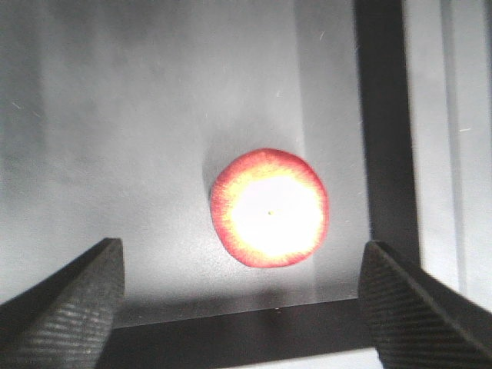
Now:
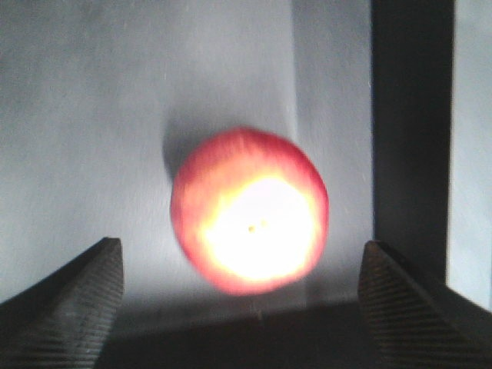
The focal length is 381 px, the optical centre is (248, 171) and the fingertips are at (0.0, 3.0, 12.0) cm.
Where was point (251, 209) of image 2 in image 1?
[269, 199]
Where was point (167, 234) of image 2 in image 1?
[204, 234]
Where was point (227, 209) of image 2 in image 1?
[250, 195]
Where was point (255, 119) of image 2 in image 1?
[273, 146]
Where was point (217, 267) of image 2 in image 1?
[244, 244]
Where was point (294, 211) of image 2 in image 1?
[301, 202]
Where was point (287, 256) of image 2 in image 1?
[297, 237]
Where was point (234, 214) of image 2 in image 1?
[257, 202]
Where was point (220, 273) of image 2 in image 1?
[246, 249]
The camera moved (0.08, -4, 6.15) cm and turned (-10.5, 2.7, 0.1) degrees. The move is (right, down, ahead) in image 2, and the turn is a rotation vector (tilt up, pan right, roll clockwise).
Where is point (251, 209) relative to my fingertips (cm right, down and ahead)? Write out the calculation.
Same point in image 1: (269, 199)
Lens distortion: small
Without the rotation = (269, 199) rotated by (10.5, -2.7, -0.1) degrees = (251, 129)
Shift in y = 129 - 209 = -80 px
Pixels from centre = 129 - 171 = -42 px
Depth = (focal length × move down - pixels from centre × move ahead) / shift = (381 × (-4) - (-42) × 6.15) / (-80) = (-1524 - (-258.3)) / (-80) = -1265.7 / (-80) = 15.8 cm
Right of the camera = (x - centre x) × depth / focal length = (251 - 248) × 15.8 / 381 = 0.1 cm
Down from the camera = (y - centre y) × depth / focal length = (209 - 171) × 15.8 / 381 = 1.6 cm
Offset = (right, down, depth) - fingertips = (0.1, 1.6, 15.8) - (0.0, 3.0, 12.0) = (0.1, -1.4, 3.8) cm
Between the fingers? no
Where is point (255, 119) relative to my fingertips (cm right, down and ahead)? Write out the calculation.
Same point in image 1: (273, 146)
Lens distortion: small
Without the rotation = (273, 146) rotated by (10.5, -2.7, -0.1) degrees = (255, 74)
Shift in y = 74 - 119 = -45 px
Pixels from centre = 74 - 171 = -97 px
Depth = (focal length × move down - pixels from centre × move ahead) / shift = (381 × (-4) - (-97) × 6.15) / (-45) = (-1524 - (-596.55)) / (-45) = -927.45 / (-45) = 20.6 cm
Right of the camera = (x - centre x) × depth / focal length = (255 - 248) × 20.6 / 381 = 0.4 cm
Down from the camera = (y - centre y) × depth / focal length = (119 - 171) × 20.6 / 381 = -2.8 cm
Offset = (right, down, depth) - fingertips = (0.4, -2.8, 20.6) - (0.0, 3.0, 12.0) = (0.4, -5.8, 8.6) cm
Between the fingers? no
